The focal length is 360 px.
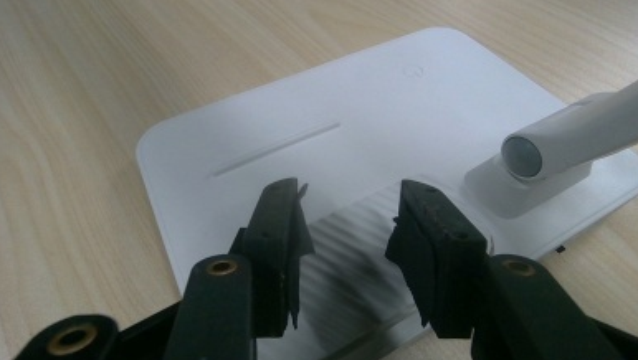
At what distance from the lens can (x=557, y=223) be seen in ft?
0.406

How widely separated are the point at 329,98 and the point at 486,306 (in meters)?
0.112

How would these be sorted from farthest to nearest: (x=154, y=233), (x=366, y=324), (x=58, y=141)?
(x=58, y=141) > (x=154, y=233) > (x=366, y=324)

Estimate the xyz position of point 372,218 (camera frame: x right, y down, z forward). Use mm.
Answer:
(16, 11, 106)

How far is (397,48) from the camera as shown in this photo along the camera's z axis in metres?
0.177

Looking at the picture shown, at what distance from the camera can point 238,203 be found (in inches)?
4.45

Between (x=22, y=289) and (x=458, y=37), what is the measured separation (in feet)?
0.707

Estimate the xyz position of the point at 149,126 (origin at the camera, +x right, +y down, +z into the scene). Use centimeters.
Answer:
(-7.8, -2.5, 16.5)

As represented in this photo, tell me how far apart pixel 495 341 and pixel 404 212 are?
1.45 inches

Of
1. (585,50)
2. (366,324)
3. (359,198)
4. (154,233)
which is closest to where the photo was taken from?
(366,324)

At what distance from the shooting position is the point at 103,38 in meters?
0.202

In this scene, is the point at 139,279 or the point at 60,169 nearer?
the point at 139,279

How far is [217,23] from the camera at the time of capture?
0.210m

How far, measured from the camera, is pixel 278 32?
0.206m

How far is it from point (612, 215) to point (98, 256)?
19.7cm

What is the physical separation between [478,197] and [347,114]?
0.210 ft

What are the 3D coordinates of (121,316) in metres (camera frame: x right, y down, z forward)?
(-0.066, 0.045, 0.117)

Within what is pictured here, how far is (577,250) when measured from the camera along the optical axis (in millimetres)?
133

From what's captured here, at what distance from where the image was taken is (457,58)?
0.174 metres

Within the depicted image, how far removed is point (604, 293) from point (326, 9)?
0.197 m

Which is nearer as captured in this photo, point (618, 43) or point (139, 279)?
point (139, 279)

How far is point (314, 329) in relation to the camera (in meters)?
0.088

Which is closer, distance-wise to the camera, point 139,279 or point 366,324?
point 366,324
